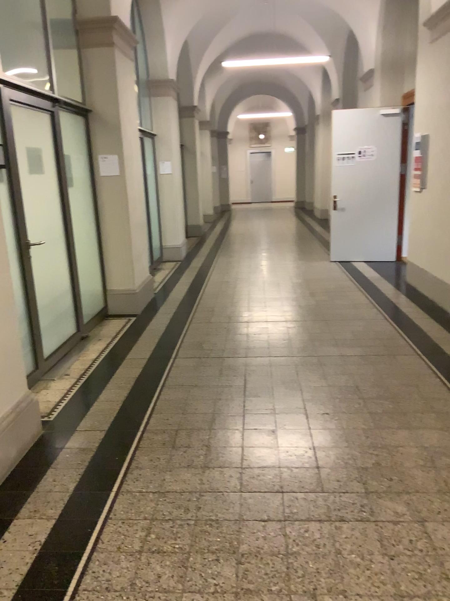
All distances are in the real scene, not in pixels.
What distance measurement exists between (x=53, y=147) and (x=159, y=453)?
9.16ft

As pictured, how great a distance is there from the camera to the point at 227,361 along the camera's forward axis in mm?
4070

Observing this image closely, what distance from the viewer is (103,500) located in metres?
2.38

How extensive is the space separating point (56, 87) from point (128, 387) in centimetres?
269

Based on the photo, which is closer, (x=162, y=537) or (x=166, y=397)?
(x=162, y=537)

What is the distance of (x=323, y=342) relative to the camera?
439 centimetres

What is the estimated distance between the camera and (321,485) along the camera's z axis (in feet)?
8.00

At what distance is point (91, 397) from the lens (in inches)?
138

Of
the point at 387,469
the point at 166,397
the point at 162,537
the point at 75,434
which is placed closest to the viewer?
the point at 162,537

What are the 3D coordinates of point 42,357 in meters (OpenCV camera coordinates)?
(-1.44, 0.50, 3.94)

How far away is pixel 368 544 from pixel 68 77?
4435 millimetres

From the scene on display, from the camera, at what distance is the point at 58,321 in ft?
14.2

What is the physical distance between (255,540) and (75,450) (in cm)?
123

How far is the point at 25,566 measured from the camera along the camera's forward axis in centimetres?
200

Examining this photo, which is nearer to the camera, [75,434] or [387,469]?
[387,469]

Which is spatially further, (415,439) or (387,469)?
(415,439)

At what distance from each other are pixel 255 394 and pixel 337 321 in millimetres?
1779

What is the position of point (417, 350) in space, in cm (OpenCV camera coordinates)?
(162, 47, 418)

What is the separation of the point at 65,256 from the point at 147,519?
9.34 feet

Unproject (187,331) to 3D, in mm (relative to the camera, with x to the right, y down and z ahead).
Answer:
(-357, 363, 4859)

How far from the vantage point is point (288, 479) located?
8.23 ft

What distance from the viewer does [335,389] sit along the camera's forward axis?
3480mm

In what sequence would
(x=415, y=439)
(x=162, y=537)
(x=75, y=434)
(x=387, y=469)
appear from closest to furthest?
(x=162, y=537) < (x=387, y=469) < (x=415, y=439) < (x=75, y=434)
